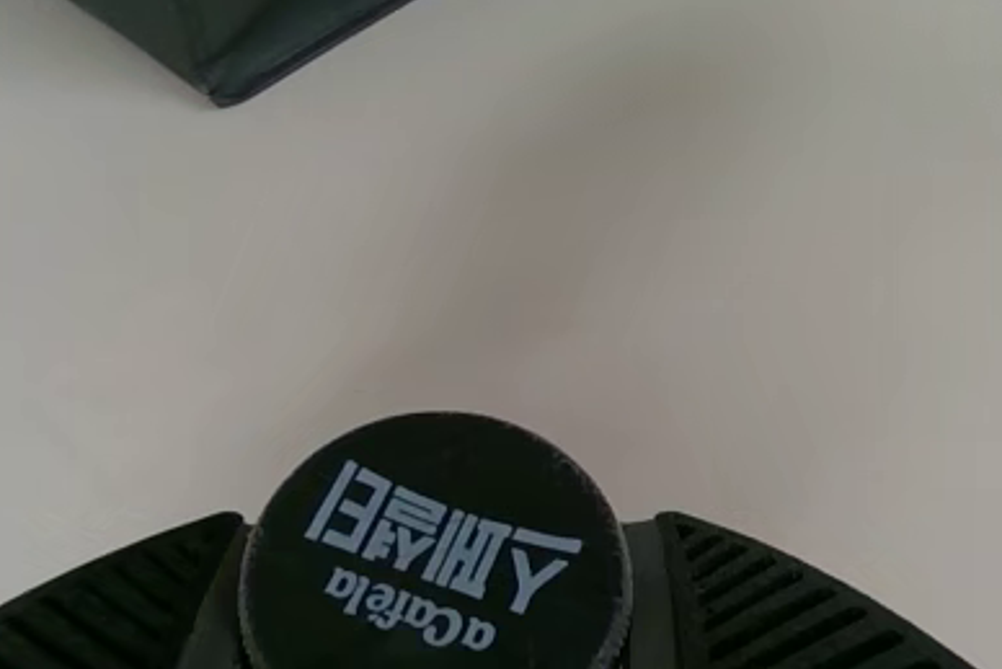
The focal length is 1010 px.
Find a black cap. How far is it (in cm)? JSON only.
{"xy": [435, 595], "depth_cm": 10.2}
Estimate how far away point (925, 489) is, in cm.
30.2
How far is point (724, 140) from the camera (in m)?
0.382
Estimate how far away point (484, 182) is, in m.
0.371
